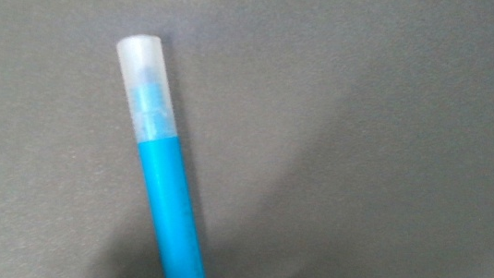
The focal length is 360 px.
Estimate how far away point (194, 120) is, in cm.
13.5
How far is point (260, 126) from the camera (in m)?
0.136
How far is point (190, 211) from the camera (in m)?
0.135
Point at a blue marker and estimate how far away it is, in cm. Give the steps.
Position in the image: (171, 235)
Opposite edges: (150, 210), (191, 202)
Span in pixels = √((191 − 150)² + (210 − 202)²) = 42 px
Actual span ≈ 1.5 cm
Depth = focal length × actual span ÷ span in pixels = 360 × 1.5 ÷ 42 = 12.9 cm
